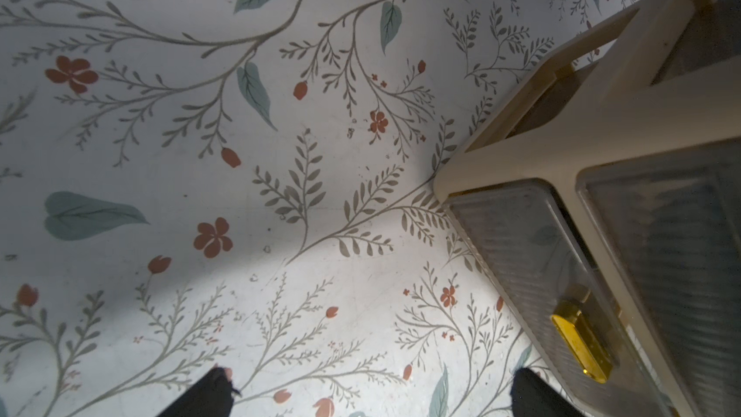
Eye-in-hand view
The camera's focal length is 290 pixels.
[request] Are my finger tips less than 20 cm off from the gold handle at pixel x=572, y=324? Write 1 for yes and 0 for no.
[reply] 1
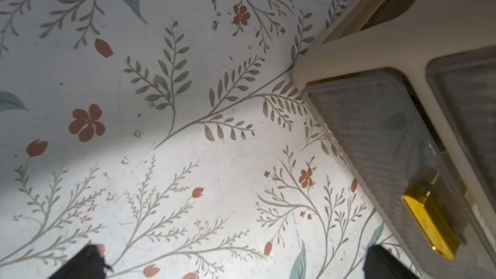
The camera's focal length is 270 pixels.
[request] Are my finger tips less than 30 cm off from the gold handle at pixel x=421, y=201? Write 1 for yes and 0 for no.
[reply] 1
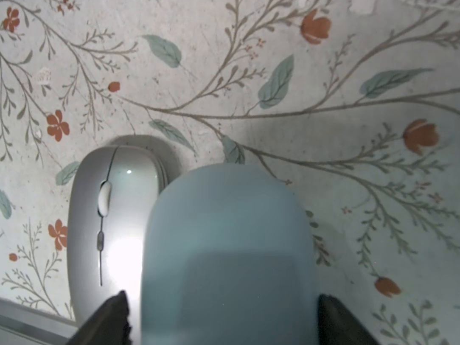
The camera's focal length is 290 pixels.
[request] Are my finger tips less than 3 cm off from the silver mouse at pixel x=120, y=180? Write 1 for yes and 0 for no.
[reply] 0
